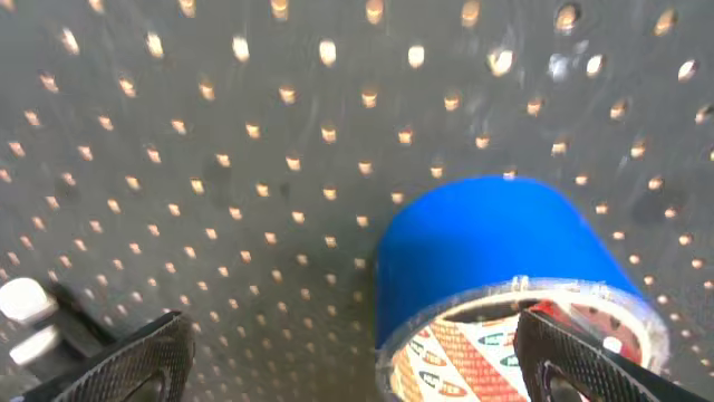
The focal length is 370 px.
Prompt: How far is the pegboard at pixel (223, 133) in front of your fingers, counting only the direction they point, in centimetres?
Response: 5

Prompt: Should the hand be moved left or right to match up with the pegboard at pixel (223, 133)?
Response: left

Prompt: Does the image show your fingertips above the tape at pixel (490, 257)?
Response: no

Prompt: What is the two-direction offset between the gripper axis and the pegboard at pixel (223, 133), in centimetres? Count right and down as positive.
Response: [-5, -4]

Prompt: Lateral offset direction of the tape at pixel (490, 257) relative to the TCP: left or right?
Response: right

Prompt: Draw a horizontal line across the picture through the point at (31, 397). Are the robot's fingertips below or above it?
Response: above

